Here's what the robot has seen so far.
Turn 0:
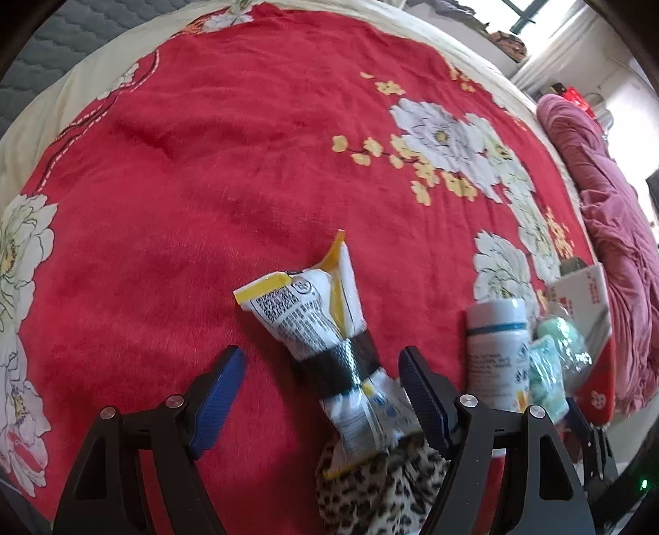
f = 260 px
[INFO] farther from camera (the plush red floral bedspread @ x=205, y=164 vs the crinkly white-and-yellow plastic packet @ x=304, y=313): the plush red floral bedspread
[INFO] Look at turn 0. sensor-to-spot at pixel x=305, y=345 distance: 10.1 cm
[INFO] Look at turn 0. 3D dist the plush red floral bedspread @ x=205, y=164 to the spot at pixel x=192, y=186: 2.0 cm
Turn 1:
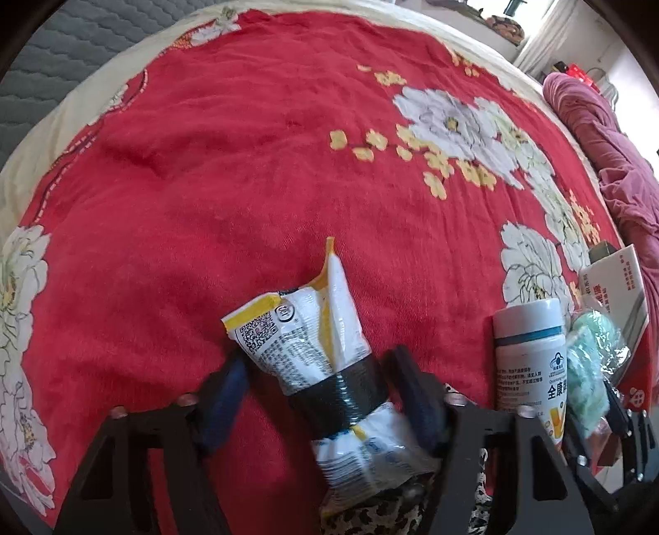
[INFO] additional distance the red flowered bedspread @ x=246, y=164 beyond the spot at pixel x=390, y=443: 7.1 cm
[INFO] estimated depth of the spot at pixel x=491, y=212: 17.0 cm
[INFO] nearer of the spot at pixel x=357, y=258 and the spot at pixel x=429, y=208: the spot at pixel x=357, y=258
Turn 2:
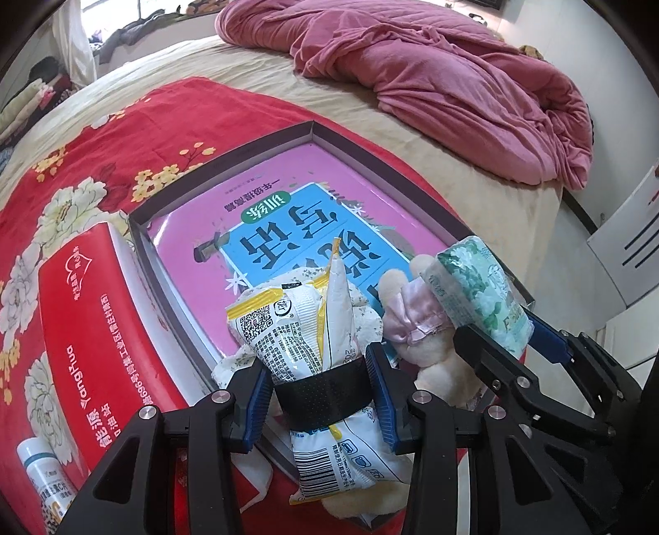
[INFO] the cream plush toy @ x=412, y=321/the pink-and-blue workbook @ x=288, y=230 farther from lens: the pink-and-blue workbook
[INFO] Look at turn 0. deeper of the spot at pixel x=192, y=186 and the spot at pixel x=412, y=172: the spot at pixel x=412, y=172
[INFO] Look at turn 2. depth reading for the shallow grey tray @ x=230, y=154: 22.4 cm
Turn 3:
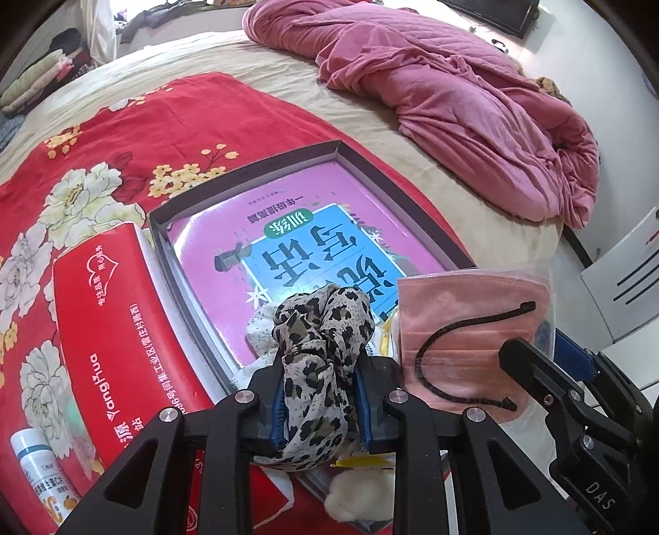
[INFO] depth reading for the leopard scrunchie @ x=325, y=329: 9.8 cm
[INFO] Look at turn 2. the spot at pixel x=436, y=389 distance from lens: 12.9 cm
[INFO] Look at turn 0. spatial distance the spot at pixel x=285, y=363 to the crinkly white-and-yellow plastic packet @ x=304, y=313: 3.1 cm
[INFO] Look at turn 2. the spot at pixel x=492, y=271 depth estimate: 12.6 cm
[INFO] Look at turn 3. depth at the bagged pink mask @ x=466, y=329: 12.0 cm
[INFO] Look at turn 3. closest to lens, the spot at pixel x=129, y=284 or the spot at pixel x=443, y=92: the spot at pixel x=129, y=284
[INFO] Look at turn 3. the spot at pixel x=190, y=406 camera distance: 8.2 cm
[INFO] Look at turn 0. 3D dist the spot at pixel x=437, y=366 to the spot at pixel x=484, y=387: 3.7 cm
